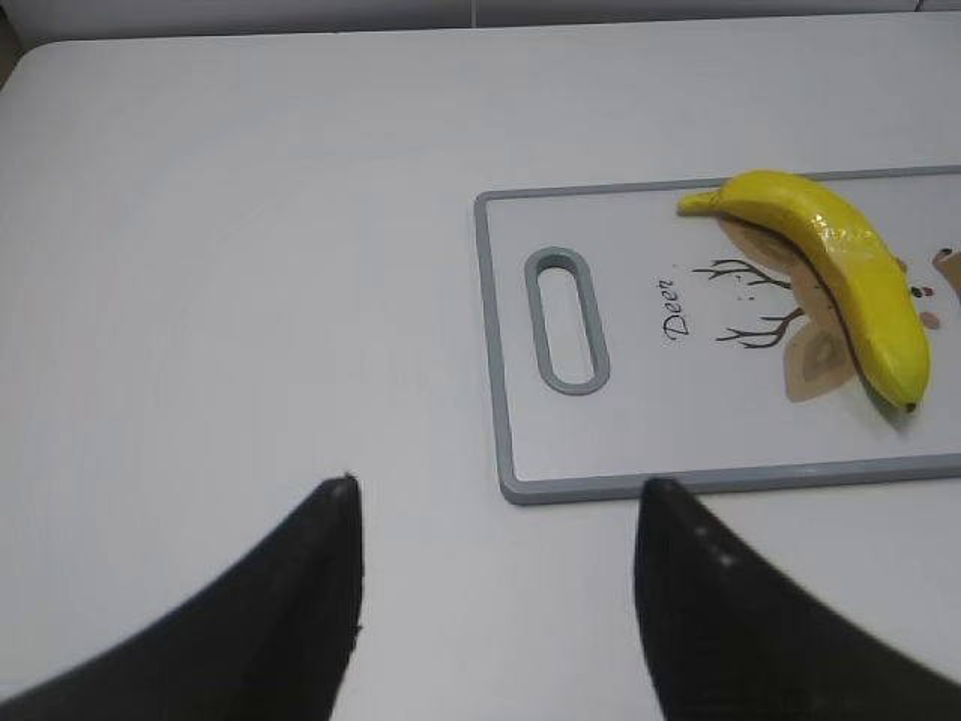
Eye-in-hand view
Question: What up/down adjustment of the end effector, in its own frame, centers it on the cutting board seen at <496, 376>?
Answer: 0.092 metres down

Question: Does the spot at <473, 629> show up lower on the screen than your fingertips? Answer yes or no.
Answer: yes

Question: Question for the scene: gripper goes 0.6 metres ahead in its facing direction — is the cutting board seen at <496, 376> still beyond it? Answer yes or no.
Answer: no

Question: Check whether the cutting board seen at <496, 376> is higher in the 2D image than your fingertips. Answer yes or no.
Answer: yes

